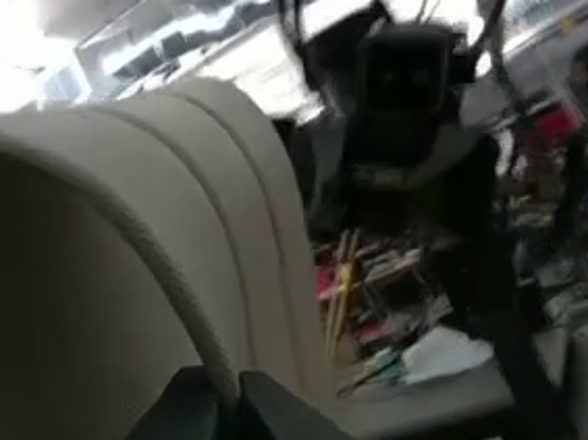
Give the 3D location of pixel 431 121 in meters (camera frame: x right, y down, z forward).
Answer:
(0.070, -0.052, 0.388)

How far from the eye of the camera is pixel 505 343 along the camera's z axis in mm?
723

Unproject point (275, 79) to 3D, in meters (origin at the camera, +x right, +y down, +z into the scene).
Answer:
(-0.144, -0.878, 4.406)

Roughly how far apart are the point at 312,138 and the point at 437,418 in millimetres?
786

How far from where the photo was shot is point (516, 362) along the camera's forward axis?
715 millimetres

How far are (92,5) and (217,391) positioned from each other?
13.516 ft

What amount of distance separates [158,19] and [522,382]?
3.943 m

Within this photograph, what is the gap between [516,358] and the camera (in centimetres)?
71.6

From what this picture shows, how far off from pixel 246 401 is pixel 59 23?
13.585 ft

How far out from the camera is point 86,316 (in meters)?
0.135

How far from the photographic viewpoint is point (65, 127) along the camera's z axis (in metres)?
0.102

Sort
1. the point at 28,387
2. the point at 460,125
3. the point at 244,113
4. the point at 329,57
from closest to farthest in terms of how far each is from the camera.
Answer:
the point at 28,387 < the point at 244,113 < the point at 460,125 < the point at 329,57

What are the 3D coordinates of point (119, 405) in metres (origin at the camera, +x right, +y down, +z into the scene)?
(-0.037, 0.039, 0.136)

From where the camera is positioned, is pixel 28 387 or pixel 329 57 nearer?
pixel 28 387

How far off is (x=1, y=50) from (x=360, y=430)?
11.188 ft

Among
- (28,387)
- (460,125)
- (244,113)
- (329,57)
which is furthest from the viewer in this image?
(329,57)

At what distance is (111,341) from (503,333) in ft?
2.109

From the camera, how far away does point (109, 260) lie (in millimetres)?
137

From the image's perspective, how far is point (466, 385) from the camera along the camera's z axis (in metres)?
1.146

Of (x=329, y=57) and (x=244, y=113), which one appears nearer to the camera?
(x=244, y=113)

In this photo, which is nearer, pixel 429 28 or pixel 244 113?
pixel 244 113

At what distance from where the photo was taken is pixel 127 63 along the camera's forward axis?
421.5cm

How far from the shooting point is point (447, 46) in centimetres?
37.6
